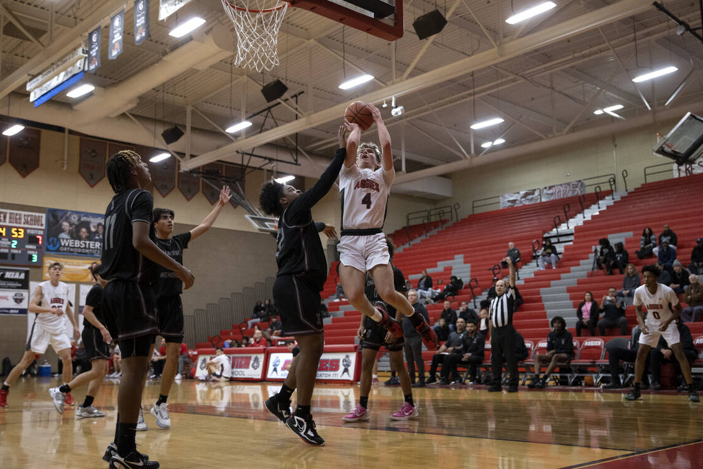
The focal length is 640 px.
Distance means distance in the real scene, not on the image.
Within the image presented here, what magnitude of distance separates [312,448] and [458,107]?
19201 millimetres

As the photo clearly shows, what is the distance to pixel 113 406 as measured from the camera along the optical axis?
7.82m

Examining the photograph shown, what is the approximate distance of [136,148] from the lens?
23391mm

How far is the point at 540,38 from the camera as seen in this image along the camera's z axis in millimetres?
12385

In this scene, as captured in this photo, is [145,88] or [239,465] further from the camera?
[145,88]

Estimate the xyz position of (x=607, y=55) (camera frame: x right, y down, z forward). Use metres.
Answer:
(7.37, -5.14, 18.44)

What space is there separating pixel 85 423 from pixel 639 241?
49.1ft

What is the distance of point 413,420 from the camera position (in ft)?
18.6

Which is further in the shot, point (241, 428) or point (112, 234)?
point (241, 428)

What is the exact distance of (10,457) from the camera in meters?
3.91

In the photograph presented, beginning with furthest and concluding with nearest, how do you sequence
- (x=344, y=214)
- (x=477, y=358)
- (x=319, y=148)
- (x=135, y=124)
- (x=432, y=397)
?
(x=319, y=148)
(x=135, y=124)
(x=477, y=358)
(x=432, y=397)
(x=344, y=214)

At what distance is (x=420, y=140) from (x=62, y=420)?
20534 mm

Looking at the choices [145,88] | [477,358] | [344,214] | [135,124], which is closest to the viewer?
[344,214]

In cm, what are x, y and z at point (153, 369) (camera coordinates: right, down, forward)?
(-570, 388, 1847)

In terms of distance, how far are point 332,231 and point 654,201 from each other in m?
17.4

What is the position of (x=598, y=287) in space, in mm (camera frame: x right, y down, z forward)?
(5868, 1249, 15261)

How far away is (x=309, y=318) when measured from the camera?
444 cm

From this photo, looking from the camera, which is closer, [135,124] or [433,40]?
[433,40]

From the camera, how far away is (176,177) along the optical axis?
24.0 metres

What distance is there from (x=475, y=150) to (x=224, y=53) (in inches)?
579

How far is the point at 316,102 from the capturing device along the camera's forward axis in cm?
2121

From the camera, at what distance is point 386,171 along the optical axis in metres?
5.16

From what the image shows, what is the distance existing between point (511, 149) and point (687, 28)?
7.85 m
